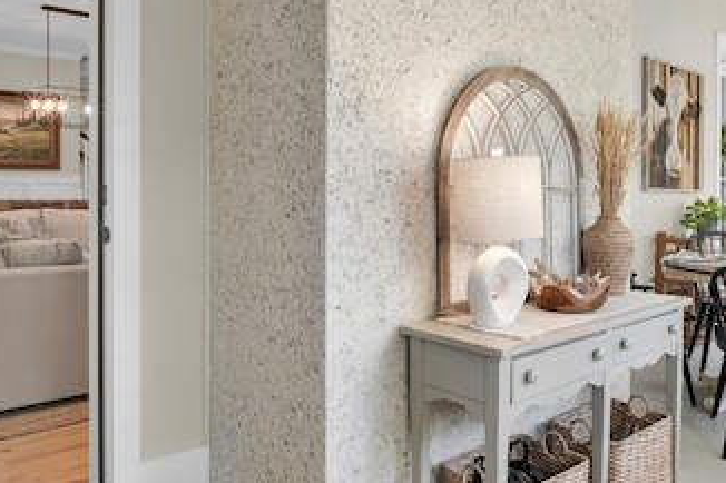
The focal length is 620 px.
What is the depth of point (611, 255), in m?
2.52
